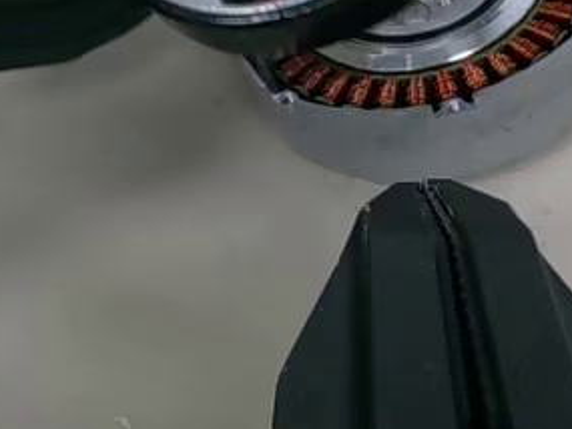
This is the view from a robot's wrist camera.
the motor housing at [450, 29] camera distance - 16 centimetres
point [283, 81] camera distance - 17 centimetres
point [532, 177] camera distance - 16 centimetres
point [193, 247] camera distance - 18 centimetres
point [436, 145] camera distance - 16 centimetres
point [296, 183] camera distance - 18 centimetres
